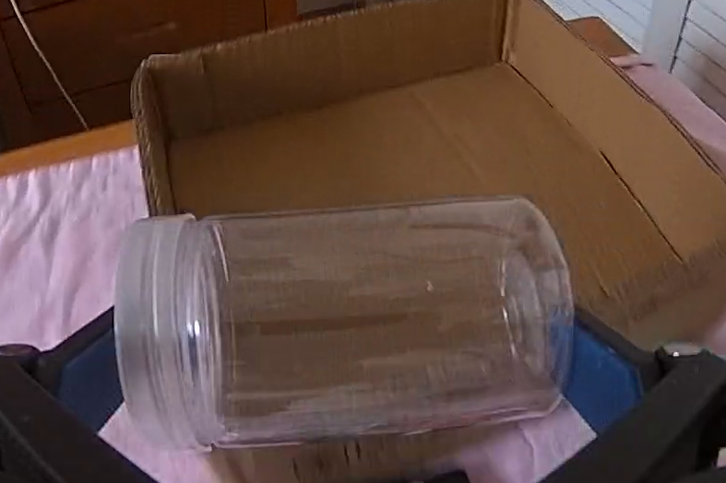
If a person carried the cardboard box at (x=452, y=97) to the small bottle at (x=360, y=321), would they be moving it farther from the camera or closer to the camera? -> closer
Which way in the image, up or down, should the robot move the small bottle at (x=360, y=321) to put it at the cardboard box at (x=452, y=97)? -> up
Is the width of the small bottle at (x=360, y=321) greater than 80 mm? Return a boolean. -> false
